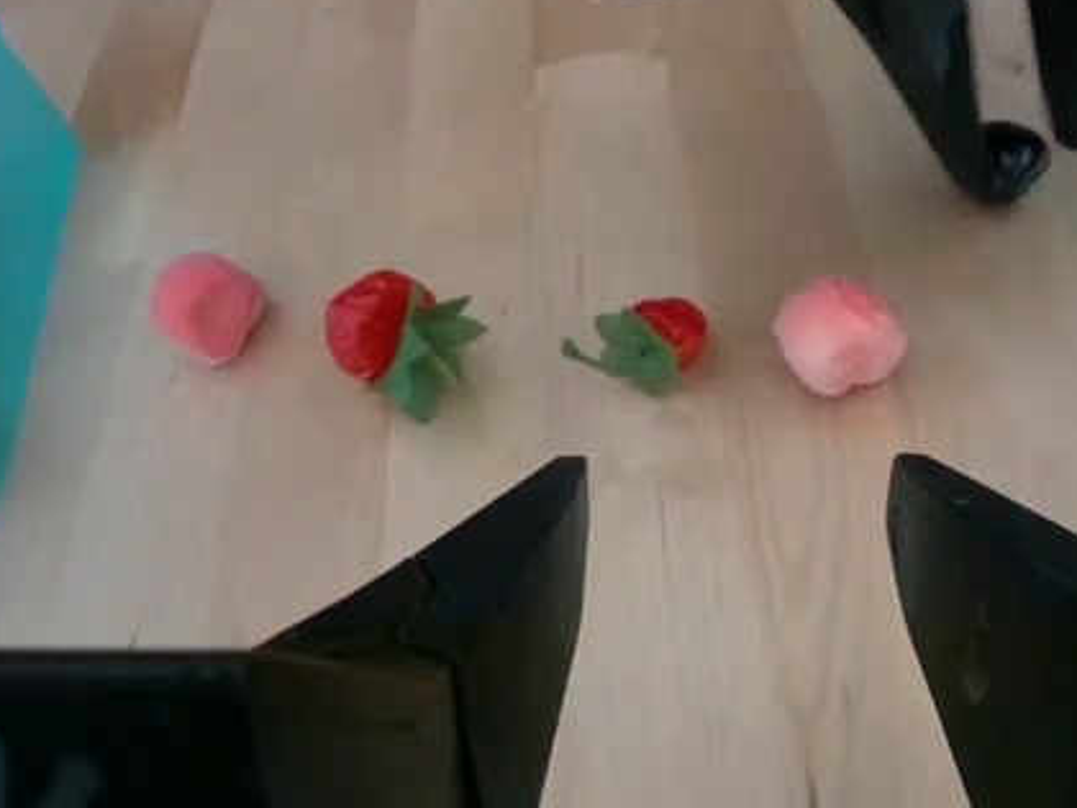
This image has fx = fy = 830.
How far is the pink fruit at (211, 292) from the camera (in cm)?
24.3
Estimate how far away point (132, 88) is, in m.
0.33
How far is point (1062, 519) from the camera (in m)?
0.19
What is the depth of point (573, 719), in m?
0.18
